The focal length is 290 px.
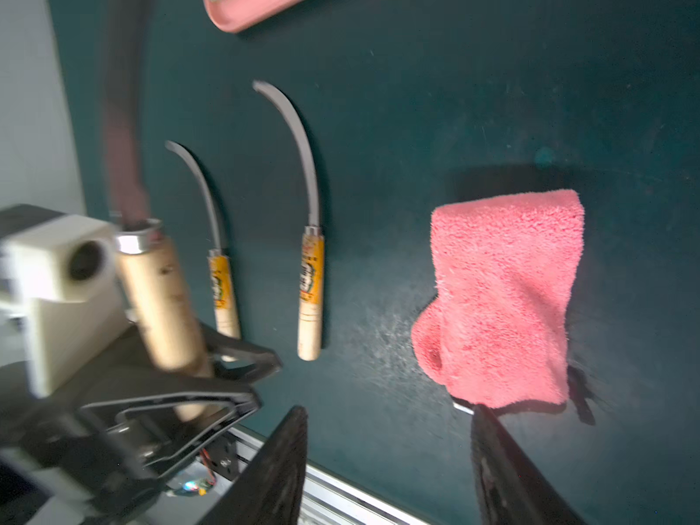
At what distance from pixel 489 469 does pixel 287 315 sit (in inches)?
12.41

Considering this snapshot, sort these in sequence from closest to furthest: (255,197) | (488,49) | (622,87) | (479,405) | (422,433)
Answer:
(479,405), (622,87), (488,49), (422,433), (255,197)

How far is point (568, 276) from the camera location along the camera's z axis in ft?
0.558

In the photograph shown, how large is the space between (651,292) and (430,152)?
18.3 cm

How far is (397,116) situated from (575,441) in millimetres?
289

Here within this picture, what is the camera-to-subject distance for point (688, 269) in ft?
0.542

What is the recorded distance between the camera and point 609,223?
18.4cm

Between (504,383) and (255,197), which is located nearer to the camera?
(504,383)

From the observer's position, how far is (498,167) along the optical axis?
0.709ft

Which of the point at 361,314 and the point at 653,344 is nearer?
the point at 653,344

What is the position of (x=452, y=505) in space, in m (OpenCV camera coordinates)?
(0.103, 0.225, 0.287)

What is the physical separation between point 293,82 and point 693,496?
45.7 cm

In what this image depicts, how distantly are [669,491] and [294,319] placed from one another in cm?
35.1

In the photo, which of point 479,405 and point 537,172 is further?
point 537,172

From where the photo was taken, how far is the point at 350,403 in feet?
1.106

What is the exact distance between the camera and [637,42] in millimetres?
162

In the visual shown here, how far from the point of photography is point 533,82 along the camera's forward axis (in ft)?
0.639

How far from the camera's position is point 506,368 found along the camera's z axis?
0.589 feet

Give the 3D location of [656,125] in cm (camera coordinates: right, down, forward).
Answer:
(19.3, -8.0, 16.3)

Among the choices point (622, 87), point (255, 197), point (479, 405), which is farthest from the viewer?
point (255, 197)

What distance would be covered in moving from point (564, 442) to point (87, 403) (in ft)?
1.007

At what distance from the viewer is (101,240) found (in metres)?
0.153

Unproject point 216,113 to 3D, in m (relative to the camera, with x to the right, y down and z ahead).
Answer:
(-0.161, -0.171, 0.380)
